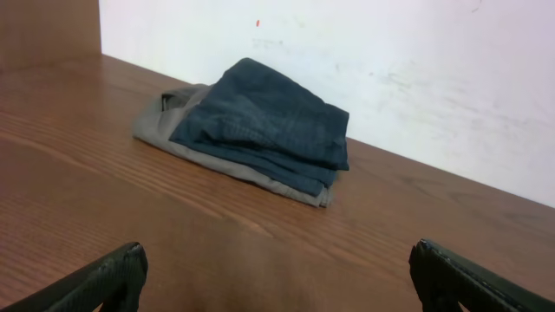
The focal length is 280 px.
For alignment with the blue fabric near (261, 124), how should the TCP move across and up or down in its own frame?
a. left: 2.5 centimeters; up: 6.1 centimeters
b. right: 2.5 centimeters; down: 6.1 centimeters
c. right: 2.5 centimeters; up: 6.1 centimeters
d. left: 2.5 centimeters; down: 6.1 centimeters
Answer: d.
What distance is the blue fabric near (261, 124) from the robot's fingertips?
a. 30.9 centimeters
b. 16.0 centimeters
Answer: a.
